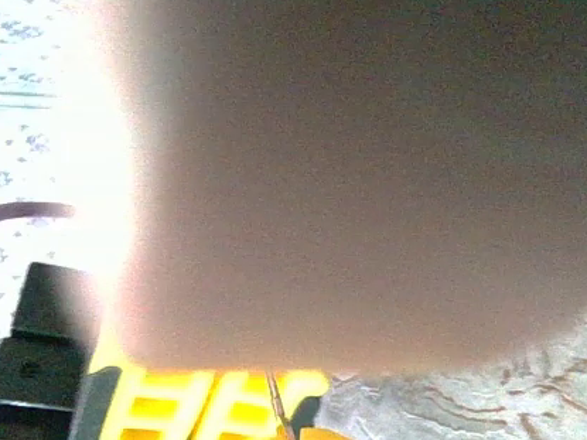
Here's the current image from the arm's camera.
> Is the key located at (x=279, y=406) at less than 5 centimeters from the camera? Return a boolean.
false
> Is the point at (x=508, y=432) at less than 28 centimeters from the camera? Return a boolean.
true
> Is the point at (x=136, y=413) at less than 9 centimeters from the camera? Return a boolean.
false
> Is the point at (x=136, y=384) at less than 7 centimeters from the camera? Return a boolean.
false
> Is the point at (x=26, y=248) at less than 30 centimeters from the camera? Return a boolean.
false
